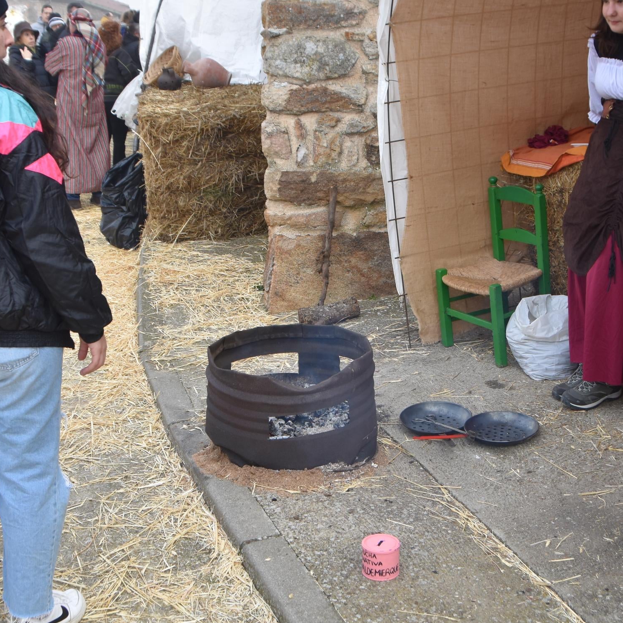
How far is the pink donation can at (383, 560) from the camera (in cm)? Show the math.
Edge pixels: (380, 533), (380, 581)
Real size ~ 14.6 cm
Size in the image = 581 - 533 = 48 px
Focal length ~ 850 px
Depth = focal length * real size / size in the image = 850 * 14.6 / 48 = 258.5 cm
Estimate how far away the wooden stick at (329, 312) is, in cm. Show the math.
Edge pixels: (298, 320), (360, 307)
Real size ~ 36.8 cm
Size in the image = sqrt((360 - 298)**2 + (320 - 307)**2) = 63 px
Depth = focal length * real size / size in the image = 850 * 36.8 / 63 = 496.5 cm
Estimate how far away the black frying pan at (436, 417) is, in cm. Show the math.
Edge pixels: (399, 415), (472, 415)
Real size ~ 31.8 cm
Size in the image = 472 - 399 = 73 px
Depth = focal length * real size / size in the image = 850 * 31.8 / 73 = 370.3 cm
